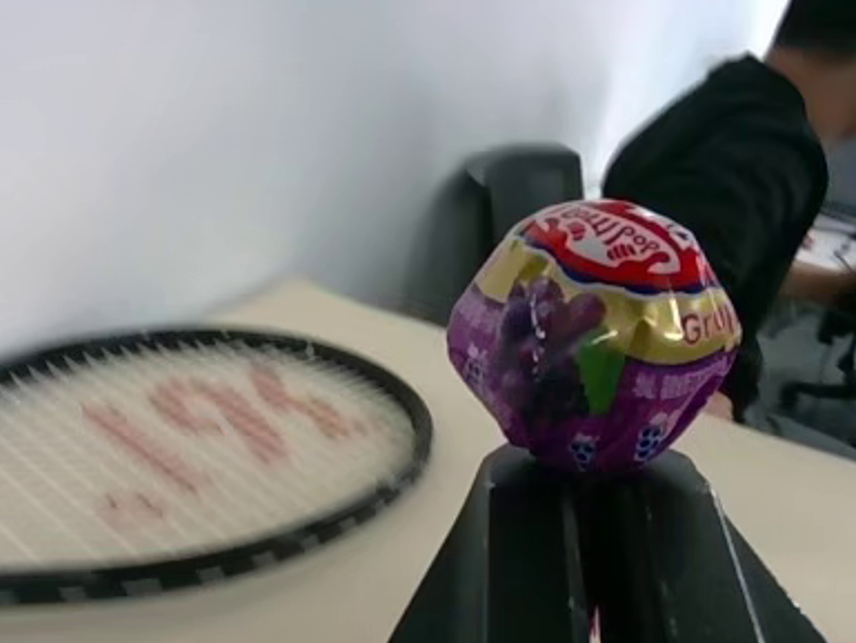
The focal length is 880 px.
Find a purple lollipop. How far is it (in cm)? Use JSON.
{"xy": [596, 334], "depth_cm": 7.9}
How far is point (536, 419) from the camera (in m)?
0.082
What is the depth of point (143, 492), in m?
0.468
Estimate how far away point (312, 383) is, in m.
0.614
